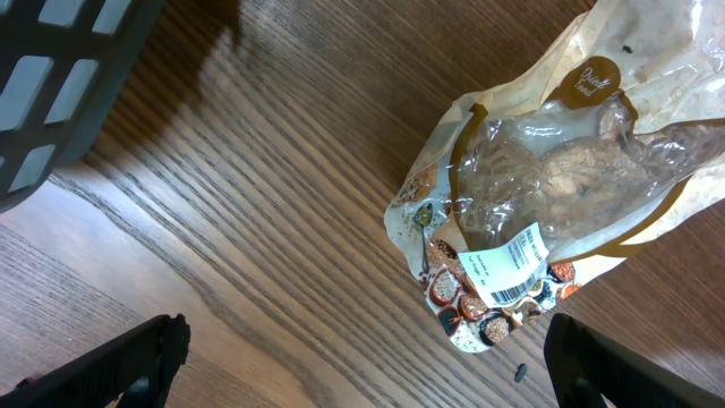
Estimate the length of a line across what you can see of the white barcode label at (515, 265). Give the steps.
Actual span ≈ 3.7 cm
Edges: (475, 282), (548, 253)
Apparent span = √((548 - 475)² + (282 - 253)²) = 79 px
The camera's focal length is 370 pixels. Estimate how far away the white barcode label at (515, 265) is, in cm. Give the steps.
Depth = focal length · actual span / apparent span = 370 · 3.7 / 79 = 17.3 cm
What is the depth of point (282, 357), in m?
0.22
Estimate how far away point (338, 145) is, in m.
0.18
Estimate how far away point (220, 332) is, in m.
0.21
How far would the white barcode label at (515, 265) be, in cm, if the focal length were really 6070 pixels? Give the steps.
Depth = focal length · actual span / apparent span = 6070 · 3.7 / 79 = 284.3 cm
